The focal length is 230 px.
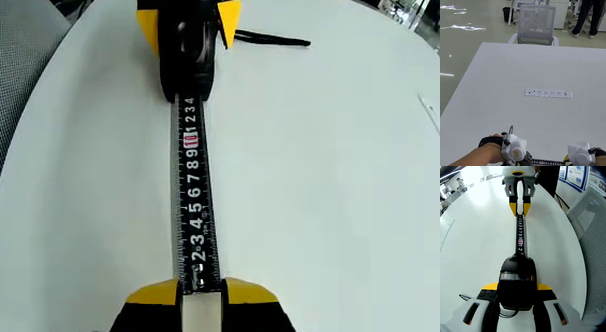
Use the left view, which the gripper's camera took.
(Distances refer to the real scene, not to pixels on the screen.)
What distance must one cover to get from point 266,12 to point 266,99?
0.720ft

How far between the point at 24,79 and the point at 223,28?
0.859 ft

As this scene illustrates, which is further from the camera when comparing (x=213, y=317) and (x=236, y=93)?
(x=236, y=93)

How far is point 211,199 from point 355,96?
212 millimetres

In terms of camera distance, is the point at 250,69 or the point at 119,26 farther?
the point at 119,26

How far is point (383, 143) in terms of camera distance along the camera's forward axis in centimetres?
19.6

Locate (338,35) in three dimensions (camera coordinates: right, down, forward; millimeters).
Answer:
(205, -220, 303)

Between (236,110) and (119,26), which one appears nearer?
(236,110)

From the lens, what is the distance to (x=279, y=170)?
168 mm

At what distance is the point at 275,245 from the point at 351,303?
0.079m

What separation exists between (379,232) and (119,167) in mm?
216

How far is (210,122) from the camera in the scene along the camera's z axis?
0.601 feet

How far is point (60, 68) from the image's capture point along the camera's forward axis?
212 mm

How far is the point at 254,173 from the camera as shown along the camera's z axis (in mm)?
165

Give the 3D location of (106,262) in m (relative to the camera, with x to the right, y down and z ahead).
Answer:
(-0.073, 0.062, 0.125)

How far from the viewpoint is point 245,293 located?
86mm

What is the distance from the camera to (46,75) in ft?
0.673

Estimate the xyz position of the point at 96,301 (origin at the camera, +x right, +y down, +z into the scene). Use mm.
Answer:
(-78, 86, 111)

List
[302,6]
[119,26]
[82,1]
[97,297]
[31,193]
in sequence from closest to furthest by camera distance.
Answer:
[97,297]
[31,193]
[119,26]
[302,6]
[82,1]

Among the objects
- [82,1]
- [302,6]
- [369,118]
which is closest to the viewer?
[369,118]

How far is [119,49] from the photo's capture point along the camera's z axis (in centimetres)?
22.9

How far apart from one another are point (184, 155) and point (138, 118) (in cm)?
5.9

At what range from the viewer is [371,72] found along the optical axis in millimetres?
262
